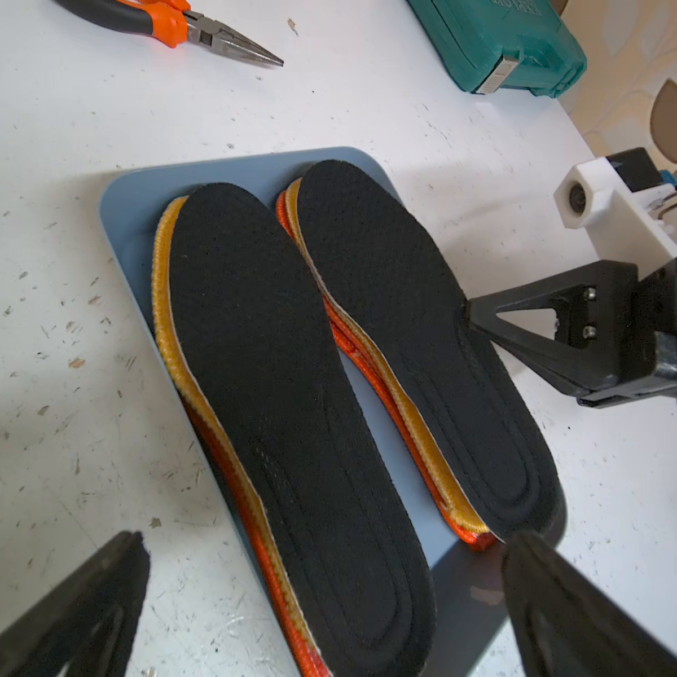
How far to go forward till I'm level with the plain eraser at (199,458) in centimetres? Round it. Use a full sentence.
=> I don't see the plain eraser anywhere in the frame.
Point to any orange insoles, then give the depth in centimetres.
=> (467,532), 23 cm
